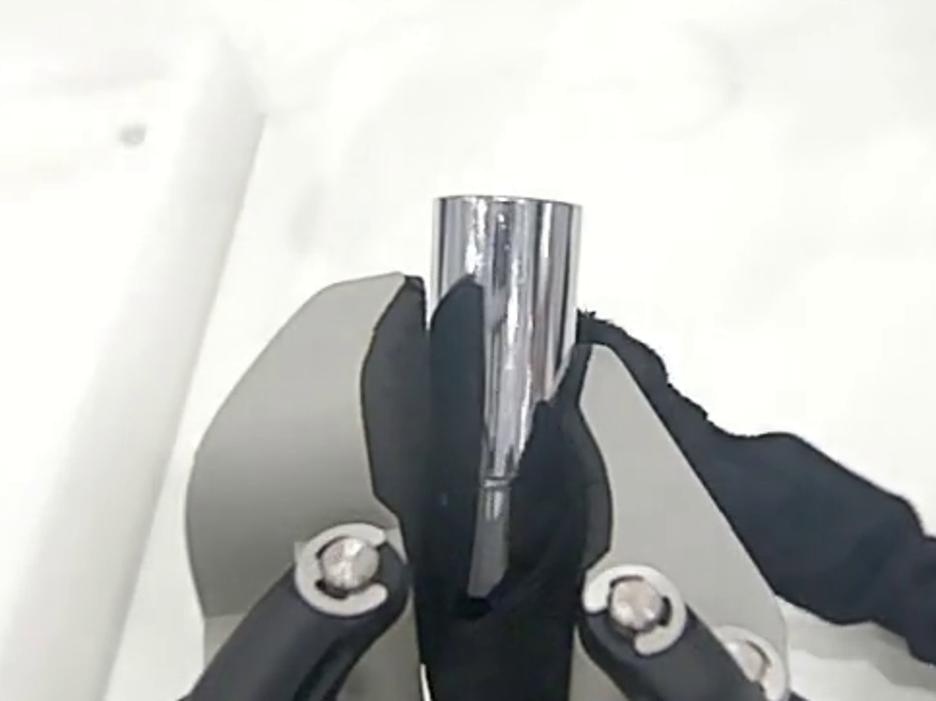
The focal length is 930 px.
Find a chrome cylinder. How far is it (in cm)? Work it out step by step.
Pixel: (502, 270)
Edges: (487, 592), (508, 197)
Apparent span = sqrt((508 - 487)^2 + (592 - 197)^2) = 396 px
Real span: about 4.8 cm
Depth = focal length * real span / apparent span = 930 * 4.8 / 396 = 11.3 cm
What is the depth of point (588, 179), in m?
0.34
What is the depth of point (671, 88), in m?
0.36
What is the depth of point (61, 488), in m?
0.25
